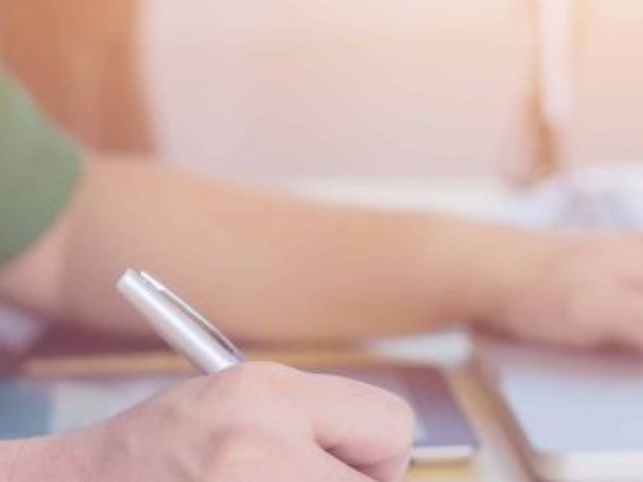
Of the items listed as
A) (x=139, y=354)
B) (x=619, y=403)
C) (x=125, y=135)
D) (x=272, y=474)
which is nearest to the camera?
(x=272, y=474)

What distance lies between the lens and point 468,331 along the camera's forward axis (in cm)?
118

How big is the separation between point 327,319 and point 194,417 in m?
0.51

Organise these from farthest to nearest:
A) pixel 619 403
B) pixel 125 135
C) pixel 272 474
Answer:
pixel 125 135 → pixel 619 403 → pixel 272 474

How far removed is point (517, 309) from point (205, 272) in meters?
0.24

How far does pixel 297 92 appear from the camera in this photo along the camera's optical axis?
261 cm

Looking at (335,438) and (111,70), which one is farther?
(111,70)

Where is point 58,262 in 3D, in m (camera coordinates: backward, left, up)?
(-1.28, 0.19, -0.02)

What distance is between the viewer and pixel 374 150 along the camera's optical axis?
8.59 feet

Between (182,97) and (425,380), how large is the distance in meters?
1.59

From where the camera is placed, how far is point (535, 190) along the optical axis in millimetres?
1732

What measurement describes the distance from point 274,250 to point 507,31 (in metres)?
1.39

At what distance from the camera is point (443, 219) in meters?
1.19

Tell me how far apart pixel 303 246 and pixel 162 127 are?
55.9 inches

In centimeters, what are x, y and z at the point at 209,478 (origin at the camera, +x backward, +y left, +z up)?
(-69, 4, -9)

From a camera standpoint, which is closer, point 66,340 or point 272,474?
point 272,474

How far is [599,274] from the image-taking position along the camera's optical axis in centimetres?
109

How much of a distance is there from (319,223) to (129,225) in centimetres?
14

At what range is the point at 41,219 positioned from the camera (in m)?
1.26

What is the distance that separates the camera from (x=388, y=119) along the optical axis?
103 inches

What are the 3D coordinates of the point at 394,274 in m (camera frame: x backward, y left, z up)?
(-1.19, -0.05, -0.02)

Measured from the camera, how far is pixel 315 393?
71 cm
